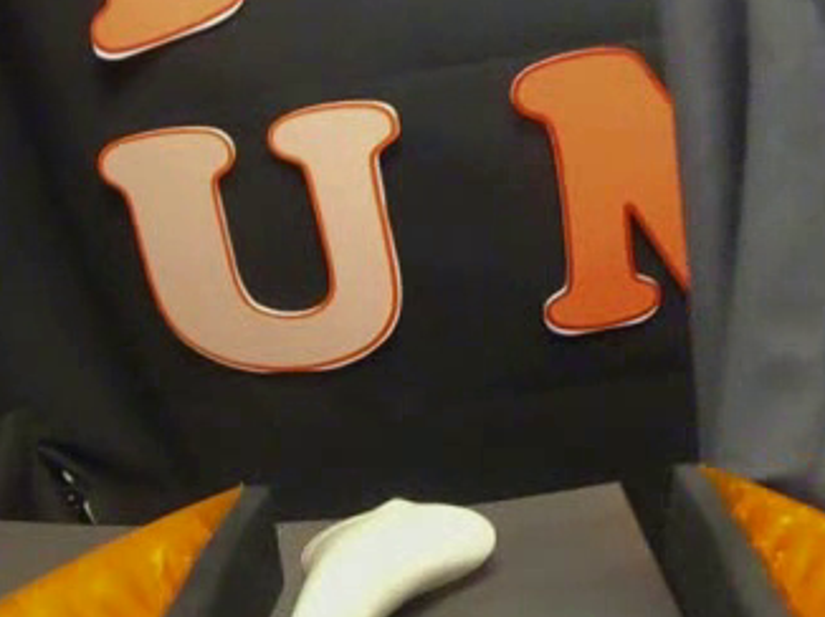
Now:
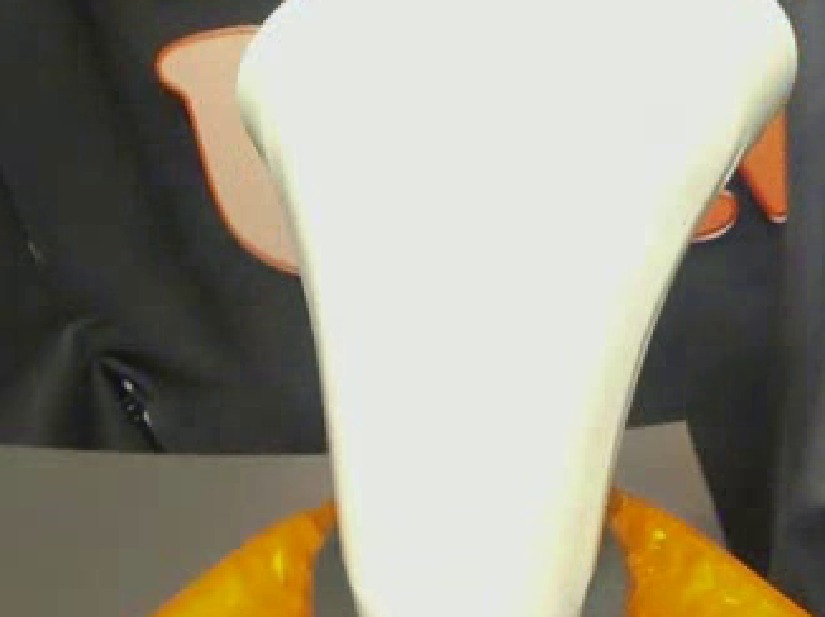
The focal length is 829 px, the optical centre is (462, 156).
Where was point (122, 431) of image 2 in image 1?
[62, 514]
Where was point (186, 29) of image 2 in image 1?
[126, 128]
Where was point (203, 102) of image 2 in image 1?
[143, 199]
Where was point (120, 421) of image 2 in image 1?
[59, 507]
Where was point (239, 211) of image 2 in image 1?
[178, 307]
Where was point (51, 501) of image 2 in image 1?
[1, 567]
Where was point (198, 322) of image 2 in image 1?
[135, 416]
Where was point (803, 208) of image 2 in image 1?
[694, 236]
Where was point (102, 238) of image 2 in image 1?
[41, 329]
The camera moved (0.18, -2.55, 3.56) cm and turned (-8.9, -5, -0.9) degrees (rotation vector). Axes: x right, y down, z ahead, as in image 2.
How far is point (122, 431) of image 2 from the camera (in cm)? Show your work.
Match in image 1: (62, 514)
Lens distortion: too large to triangulate
Depth by eye ≈ 102.7 cm
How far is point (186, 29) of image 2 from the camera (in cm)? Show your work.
Match in image 1: (126, 128)
Lens distortion: too large to triangulate
Depth by eye ≈ 86.5 cm
